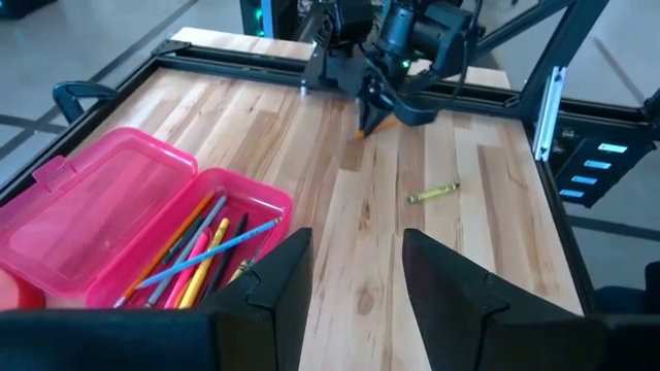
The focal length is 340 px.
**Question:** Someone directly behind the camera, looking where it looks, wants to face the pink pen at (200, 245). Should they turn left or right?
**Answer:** left

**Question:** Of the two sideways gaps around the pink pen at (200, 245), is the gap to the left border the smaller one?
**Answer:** yes

